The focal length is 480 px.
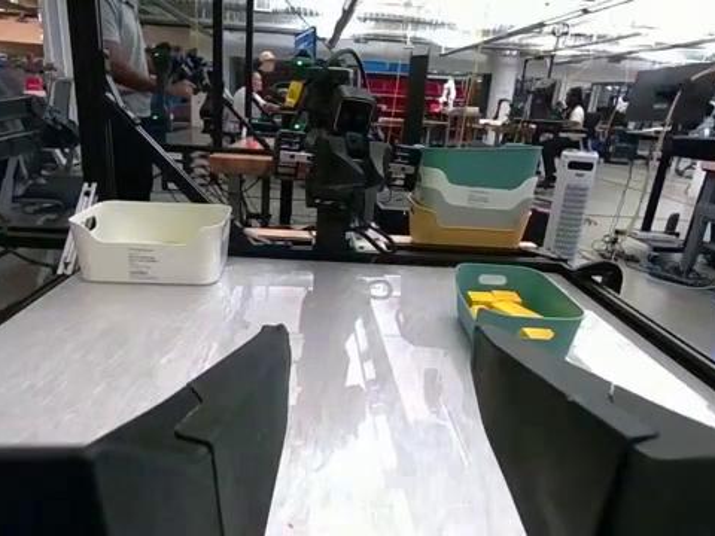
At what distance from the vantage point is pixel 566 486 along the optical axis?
0.071m

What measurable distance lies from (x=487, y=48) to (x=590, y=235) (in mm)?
1730

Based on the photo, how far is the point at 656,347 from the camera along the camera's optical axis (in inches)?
22.24

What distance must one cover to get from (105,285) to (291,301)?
0.245m

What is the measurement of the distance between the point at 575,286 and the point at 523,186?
7.62 inches

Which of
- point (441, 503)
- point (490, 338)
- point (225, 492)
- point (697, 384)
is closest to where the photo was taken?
point (225, 492)

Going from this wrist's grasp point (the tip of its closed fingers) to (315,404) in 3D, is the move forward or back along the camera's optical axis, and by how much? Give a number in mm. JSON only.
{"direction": "forward", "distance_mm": 296}

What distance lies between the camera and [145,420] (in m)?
0.063

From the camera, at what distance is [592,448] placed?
0.212 feet

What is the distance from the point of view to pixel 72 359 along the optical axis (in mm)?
435

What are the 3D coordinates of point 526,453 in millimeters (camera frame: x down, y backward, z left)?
(31, -82, -28)

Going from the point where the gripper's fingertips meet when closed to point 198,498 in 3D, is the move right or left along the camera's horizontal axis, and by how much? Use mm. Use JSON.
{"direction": "left", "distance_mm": 23}

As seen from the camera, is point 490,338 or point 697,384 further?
point 697,384

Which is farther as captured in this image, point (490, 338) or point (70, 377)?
point (70, 377)

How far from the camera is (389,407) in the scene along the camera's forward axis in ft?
1.349

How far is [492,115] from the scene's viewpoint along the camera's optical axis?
13.579 ft

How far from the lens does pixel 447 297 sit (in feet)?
2.179

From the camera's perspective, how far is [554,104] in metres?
4.070

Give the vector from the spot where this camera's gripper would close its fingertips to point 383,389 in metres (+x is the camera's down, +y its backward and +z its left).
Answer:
(0.091, -0.328, -0.019)

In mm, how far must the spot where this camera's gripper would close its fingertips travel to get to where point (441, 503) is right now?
252

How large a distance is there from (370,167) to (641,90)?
3784 millimetres

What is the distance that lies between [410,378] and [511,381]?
38.1cm

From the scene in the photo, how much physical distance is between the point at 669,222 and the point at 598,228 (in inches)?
19.42

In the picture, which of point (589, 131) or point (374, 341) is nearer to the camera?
point (374, 341)

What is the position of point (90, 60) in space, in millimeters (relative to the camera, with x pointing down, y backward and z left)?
(-296, -662, 381)

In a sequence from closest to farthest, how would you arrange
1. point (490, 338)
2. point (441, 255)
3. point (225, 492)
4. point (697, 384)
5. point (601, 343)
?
point (225, 492), point (490, 338), point (697, 384), point (601, 343), point (441, 255)

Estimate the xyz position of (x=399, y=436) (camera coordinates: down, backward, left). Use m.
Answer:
(0.131, -0.377, -0.032)
